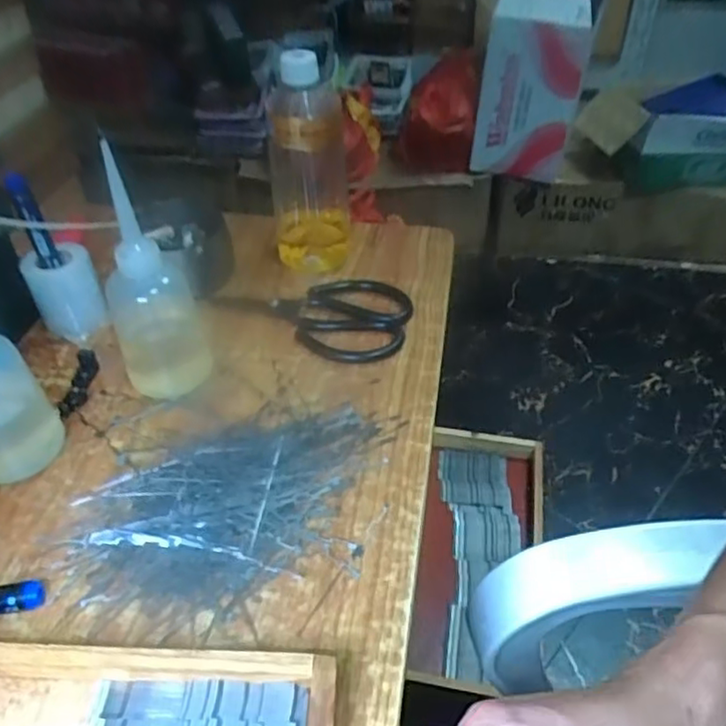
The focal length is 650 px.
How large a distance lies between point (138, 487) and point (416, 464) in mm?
186

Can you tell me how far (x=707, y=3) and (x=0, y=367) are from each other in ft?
7.821

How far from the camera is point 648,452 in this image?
1418mm

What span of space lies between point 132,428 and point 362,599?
21.5cm

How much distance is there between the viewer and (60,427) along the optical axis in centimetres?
46.6

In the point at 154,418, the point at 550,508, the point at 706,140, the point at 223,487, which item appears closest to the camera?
the point at 223,487

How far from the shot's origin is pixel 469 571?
100.1 cm

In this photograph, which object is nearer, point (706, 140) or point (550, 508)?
point (550, 508)

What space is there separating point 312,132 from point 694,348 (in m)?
1.467

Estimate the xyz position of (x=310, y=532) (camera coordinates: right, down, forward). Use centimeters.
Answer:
(-3.3, 10.6, 40.7)

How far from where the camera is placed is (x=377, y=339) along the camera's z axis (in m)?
0.546

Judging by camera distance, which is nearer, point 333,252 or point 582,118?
point 333,252

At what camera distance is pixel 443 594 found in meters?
0.964

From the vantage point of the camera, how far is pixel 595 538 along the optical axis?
0.501m

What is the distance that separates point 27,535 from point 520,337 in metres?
1.467

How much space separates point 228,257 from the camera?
0.619 meters

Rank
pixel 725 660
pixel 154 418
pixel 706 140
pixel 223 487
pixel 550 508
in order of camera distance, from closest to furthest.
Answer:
1. pixel 725 660
2. pixel 223 487
3. pixel 154 418
4. pixel 550 508
5. pixel 706 140

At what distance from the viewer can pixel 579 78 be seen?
5.800 ft

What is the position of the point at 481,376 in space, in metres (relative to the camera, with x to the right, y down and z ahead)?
(0.291, 0.033, 1.605)

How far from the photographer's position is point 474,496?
43.67 inches

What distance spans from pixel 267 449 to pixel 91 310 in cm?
22.4

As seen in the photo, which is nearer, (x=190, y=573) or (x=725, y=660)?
(x=725, y=660)

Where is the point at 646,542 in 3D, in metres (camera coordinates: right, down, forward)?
(0.215, 0.136, 0.494)
